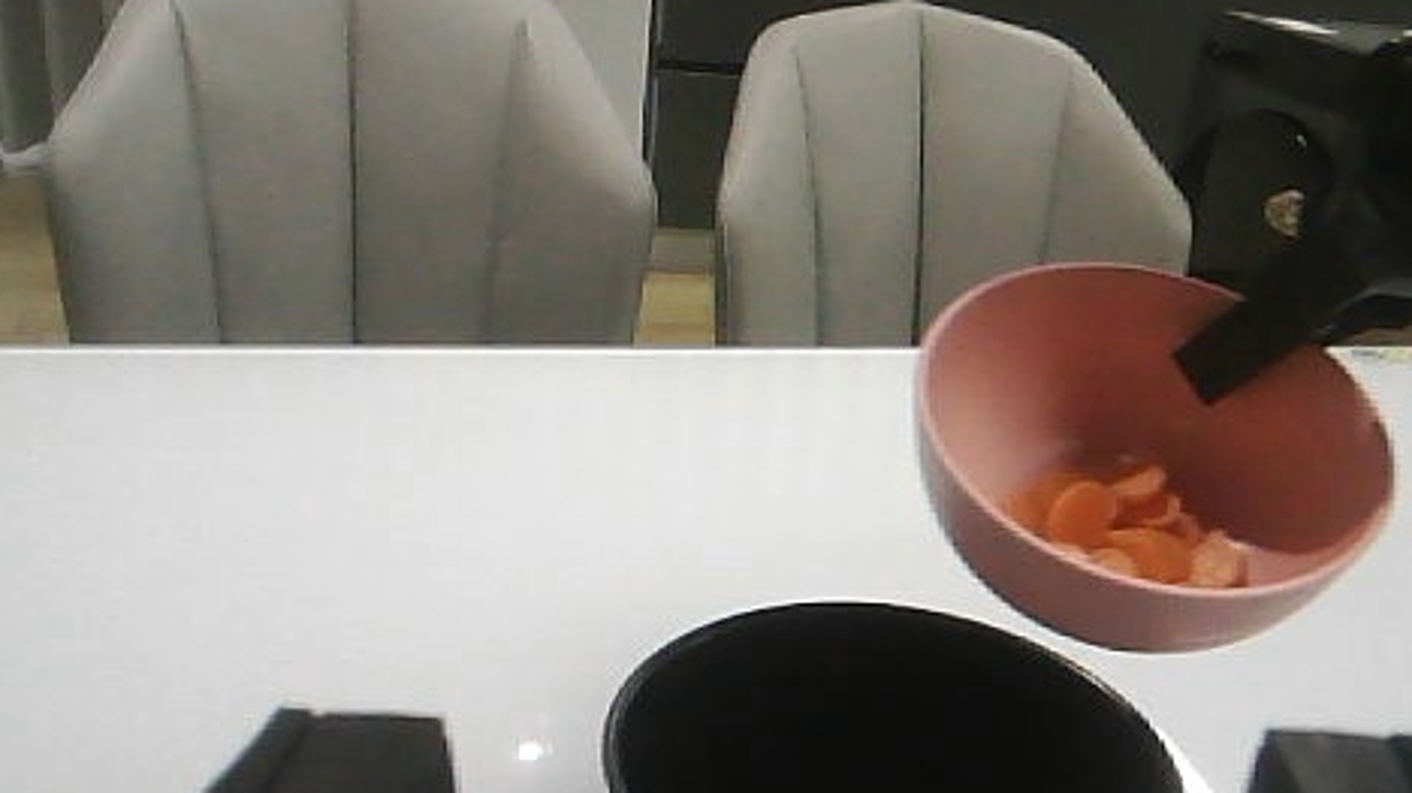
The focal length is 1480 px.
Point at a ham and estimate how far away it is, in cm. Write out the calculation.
Location: (1126, 523)
Edge pixels: (1022, 497), (1238, 540)
Size in the image = sqrt((1238 - 1022)**2 + (540 - 497)**2) = 220 px
True size ~ 6.4 cm
Distance from the camera = focal length * true size / size in the image = 1480 * 6.4 / 220 = 43.1 cm
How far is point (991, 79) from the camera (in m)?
1.453
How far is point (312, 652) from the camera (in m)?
0.600
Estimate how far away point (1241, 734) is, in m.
0.627
